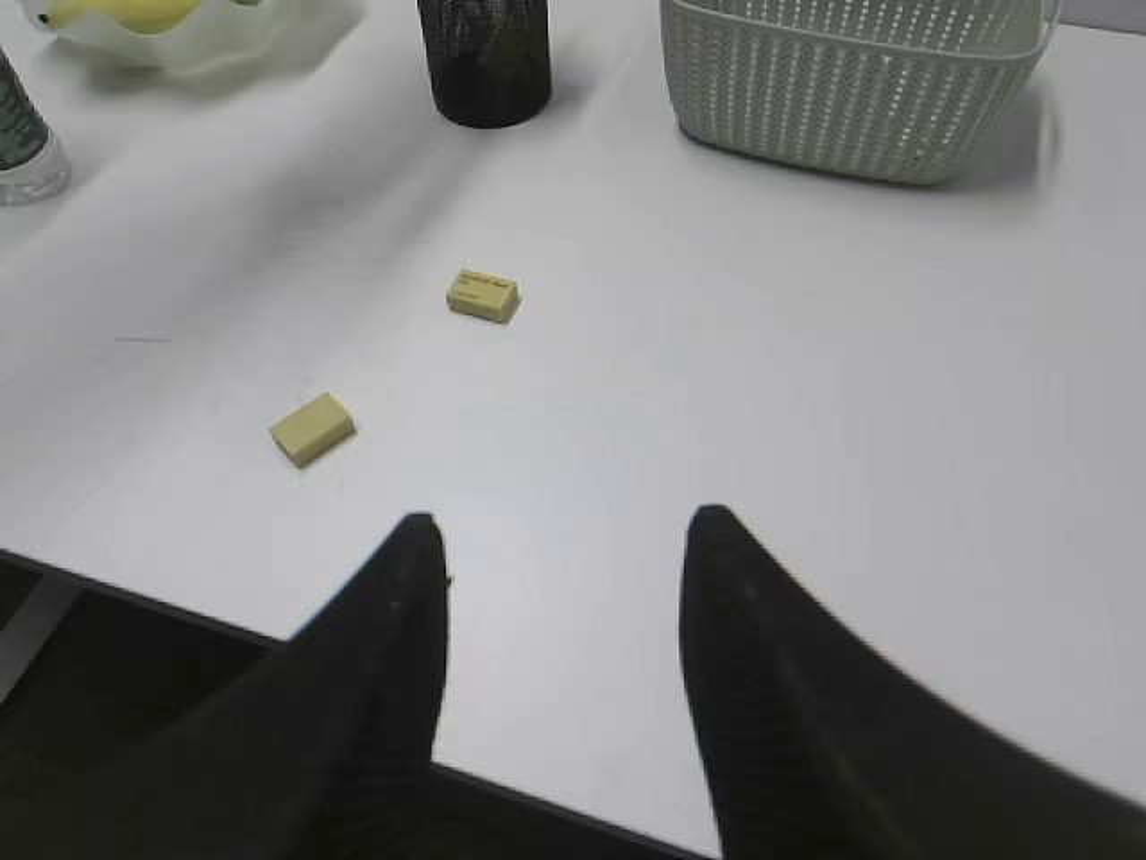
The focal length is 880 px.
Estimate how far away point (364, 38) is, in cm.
60.0
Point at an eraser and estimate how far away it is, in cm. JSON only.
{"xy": [319, 425], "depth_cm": 39.3}
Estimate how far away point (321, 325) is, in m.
0.444
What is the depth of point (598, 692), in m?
0.329
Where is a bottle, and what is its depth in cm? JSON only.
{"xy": [33, 162], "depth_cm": 48.6}
